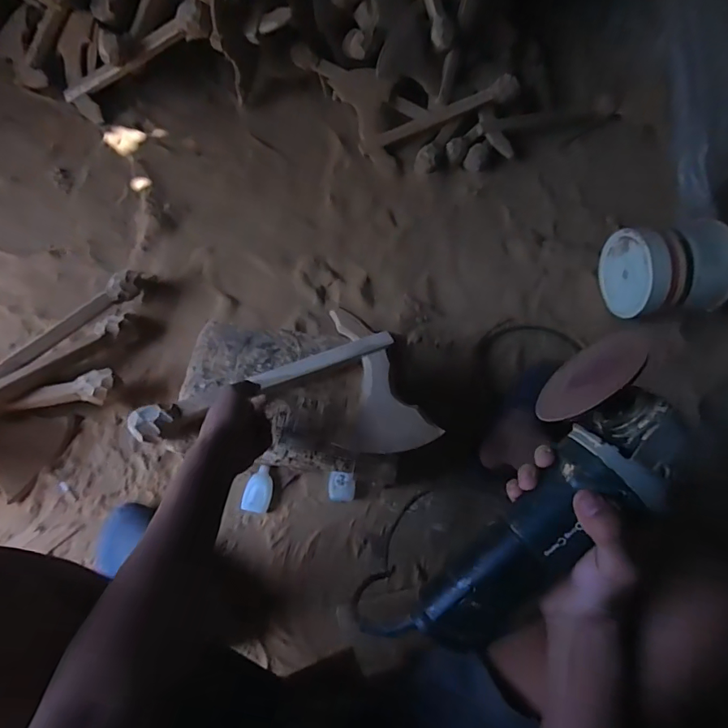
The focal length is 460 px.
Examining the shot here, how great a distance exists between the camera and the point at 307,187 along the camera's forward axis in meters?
1.066

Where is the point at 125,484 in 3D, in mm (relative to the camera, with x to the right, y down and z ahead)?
(-392, 200, 782)

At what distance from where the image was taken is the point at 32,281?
0.908 meters

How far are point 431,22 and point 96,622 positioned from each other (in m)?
1.178

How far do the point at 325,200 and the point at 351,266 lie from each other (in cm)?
18.0

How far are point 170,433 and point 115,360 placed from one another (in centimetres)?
28.3

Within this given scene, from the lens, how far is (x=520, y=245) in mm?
1046

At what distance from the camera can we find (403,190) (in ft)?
3.537

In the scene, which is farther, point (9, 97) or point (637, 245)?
point (9, 97)

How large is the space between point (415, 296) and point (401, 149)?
375 millimetres

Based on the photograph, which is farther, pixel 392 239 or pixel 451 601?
pixel 392 239

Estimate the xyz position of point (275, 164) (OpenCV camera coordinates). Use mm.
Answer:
(-200, -456, 1086)

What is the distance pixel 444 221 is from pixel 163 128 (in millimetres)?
657

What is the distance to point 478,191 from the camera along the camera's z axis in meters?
1.071

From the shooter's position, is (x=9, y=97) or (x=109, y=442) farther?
(x=9, y=97)

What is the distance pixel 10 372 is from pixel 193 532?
54.3 cm

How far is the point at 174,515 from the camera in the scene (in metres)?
0.431

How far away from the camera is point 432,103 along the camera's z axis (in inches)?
41.90

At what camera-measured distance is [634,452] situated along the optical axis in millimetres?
324

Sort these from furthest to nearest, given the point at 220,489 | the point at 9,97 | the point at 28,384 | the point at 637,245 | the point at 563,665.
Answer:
the point at 9,97 > the point at 637,245 > the point at 28,384 > the point at 220,489 > the point at 563,665

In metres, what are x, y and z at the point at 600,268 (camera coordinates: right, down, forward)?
(0.512, -0.207, 0.984)

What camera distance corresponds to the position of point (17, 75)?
1042 mm

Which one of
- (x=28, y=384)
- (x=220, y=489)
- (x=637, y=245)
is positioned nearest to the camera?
(x=220, y=489)
